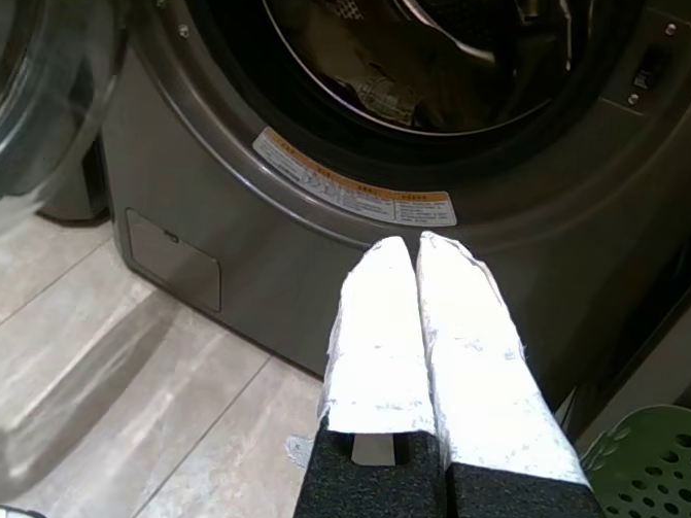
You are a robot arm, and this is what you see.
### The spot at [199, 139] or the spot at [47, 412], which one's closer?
It's the spot at [199, 139].

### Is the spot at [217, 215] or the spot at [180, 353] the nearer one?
The spot at [217, 215].

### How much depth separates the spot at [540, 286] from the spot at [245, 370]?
My estimate is 29.0 centimeters.

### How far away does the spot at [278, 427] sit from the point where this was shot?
89.4 centimeters or so.

